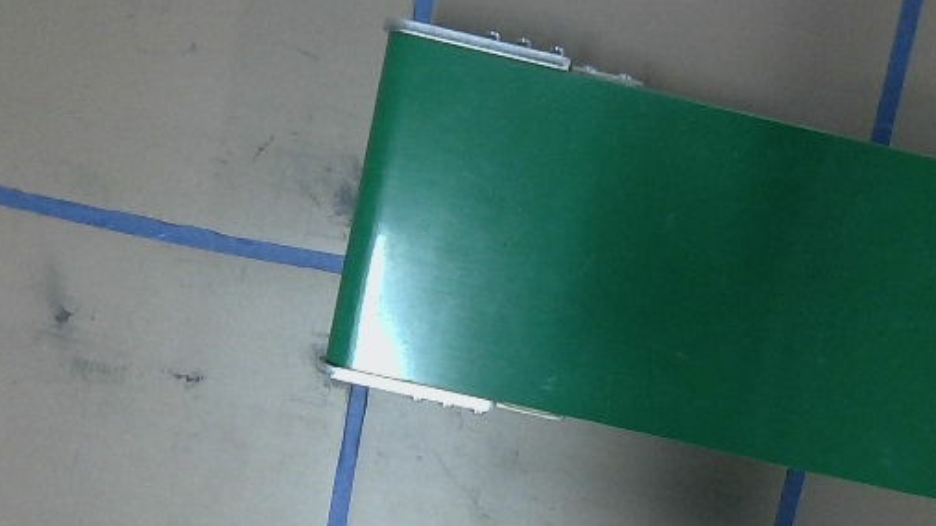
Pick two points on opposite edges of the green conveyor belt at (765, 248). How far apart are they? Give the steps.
Physical span ≈ 14.7 cm
Opposite edges: (721, 448), (792, 126)
Apparent span = sqrt((792 - 721)^2 + (448 - 126)^2) = 330 px
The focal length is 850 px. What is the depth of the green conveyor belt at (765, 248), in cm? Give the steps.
Depth = focal length * physical span / apparent span = 850 * 14.7 / 330 = 37.9 cm
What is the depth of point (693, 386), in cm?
38.7
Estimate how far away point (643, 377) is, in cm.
38.6
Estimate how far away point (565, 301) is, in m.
0.384
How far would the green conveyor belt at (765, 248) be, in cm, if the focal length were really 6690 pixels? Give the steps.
Depth = focal length * physical span / apparent span = 6690 * 14.7 / 330 = 298.0 cm
